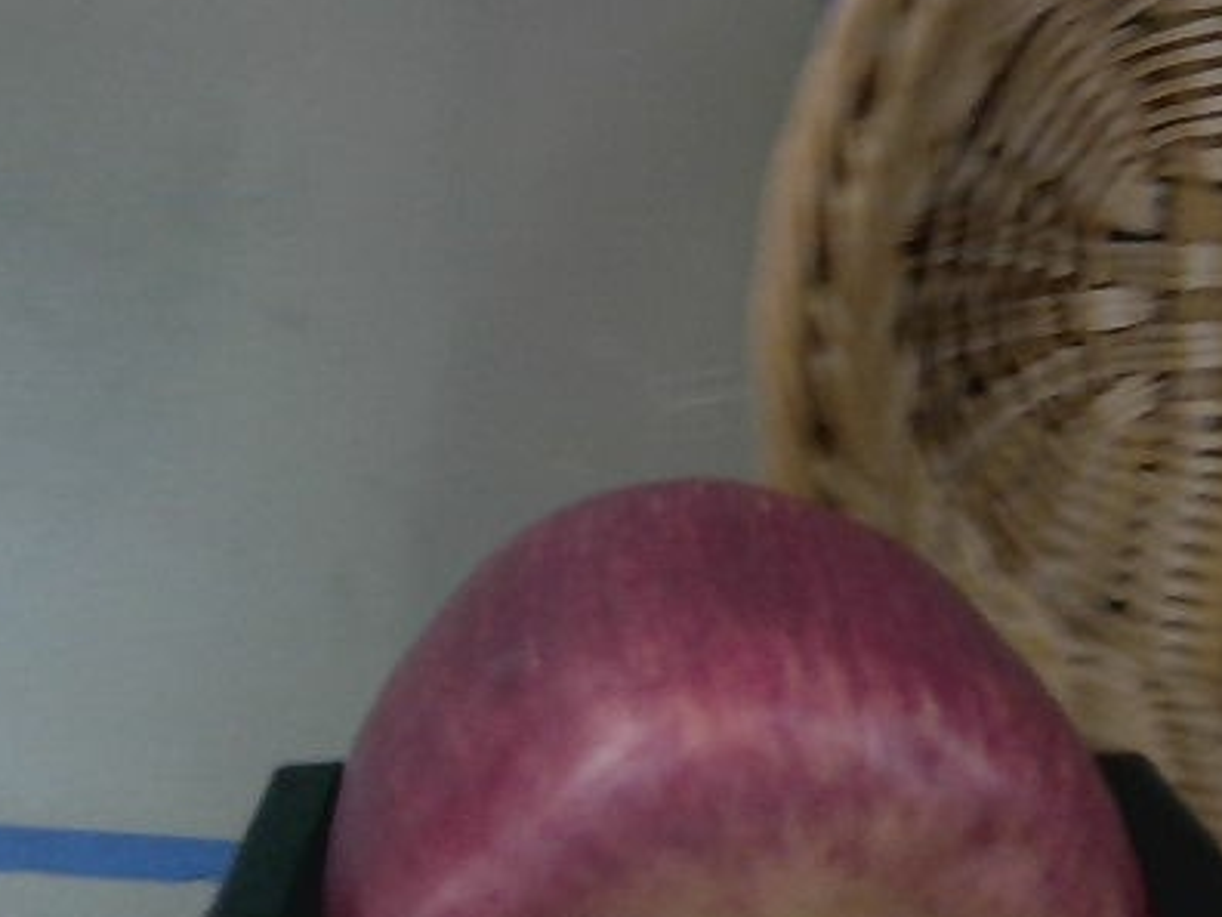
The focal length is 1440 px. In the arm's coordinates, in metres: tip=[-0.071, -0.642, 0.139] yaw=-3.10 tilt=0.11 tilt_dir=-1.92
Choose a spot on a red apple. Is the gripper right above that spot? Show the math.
Red apple: at (705, 773)
Spot straight below the gripper: (704, 813)
Error right in the image ≈ -0.003 m
Error up in the image ≈ 0.017 m
Image right, in the arm's axes = (cos(yaw), sin(yaw)) = (cos(-3.10), sin(-3.10)) = (-0.999, -0.042)
Image up, in the arm's axes = (-sin(yaw), cos(yaw)) = (0.042, -0.999)
Move = error right × image right + error up × image up = -0.003 × (-0.999, -0.042) + 0.017 × (0.042, -0.999) = (0.004, -0.017) m
New position = tip + move = (-0.071, -0.642) + (0.004, -0.017) = (-0.067, -0.659) m
Distance to move = √(0.004² + (-0.017)²) = 0.017 m
Lined up (within 0.02 m)? 0.017 < 0.02, so yes
